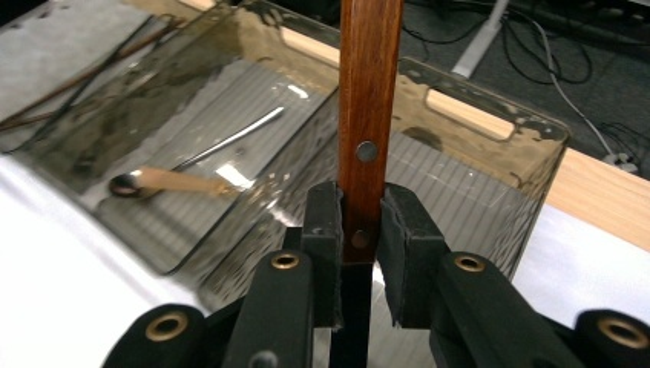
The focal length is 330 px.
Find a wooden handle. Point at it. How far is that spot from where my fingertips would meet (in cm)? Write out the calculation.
Where the fingertips would meet: at (351, 203), depth ≈ 11.2 cm
Wooden handle: at (371, 17), depth ≈ 7.5 cm
Ahead = object depth − fingertip depth = 7.5 − 11.2 = -3.7 cm
Right of the fingertips ≈ 0.2 cm
Down from the fingertips ≈ -4.4 cm
Straight-line distance = √(ahead² + right² + down²) = √((-3.7)² + 0.2² + (-4.4)²) = 5.8 cm
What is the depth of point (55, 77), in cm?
38.8
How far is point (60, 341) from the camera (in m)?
0.258
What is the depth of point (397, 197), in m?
0.089
